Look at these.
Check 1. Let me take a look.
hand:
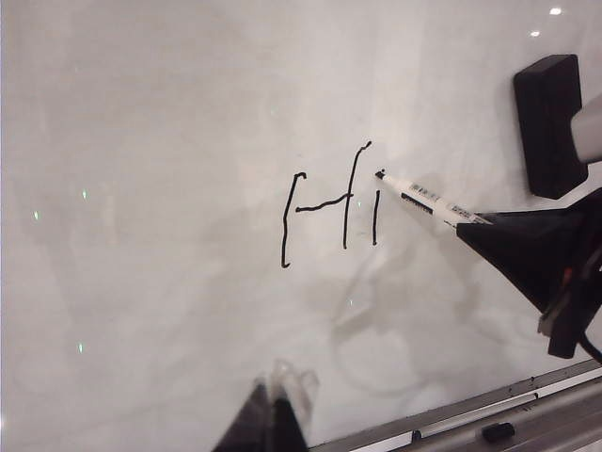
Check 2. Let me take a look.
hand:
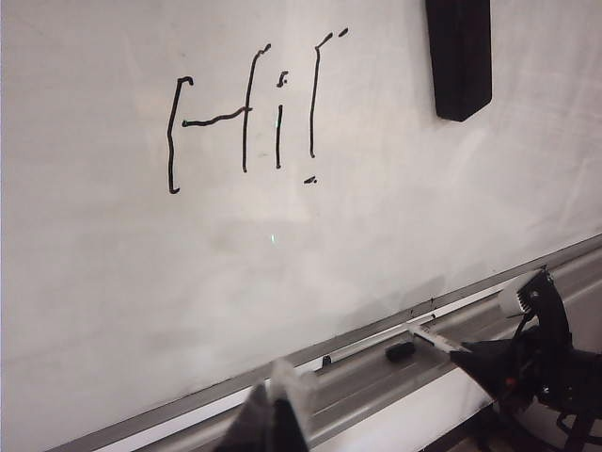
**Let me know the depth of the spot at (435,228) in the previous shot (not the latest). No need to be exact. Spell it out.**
Fifteen inches.

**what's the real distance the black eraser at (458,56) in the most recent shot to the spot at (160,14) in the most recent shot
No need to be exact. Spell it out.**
Ten inches.

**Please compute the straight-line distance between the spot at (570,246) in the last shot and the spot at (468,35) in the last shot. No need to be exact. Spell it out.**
Twenty-two inches.

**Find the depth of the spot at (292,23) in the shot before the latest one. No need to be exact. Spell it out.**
Eleven inches.

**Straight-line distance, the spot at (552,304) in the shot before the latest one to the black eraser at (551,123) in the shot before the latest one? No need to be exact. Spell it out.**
Nine inches.

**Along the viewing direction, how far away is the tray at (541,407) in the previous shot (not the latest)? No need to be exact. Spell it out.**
Twenty-one inches.

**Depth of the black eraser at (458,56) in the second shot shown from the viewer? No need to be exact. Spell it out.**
Fourteen inches.

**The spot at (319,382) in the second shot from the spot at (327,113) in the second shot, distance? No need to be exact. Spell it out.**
Eleven inches.

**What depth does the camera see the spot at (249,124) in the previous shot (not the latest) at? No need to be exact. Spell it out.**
Twelve inches.

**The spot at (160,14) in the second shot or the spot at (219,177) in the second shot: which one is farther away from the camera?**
The spot at (219,177) in the second shot.

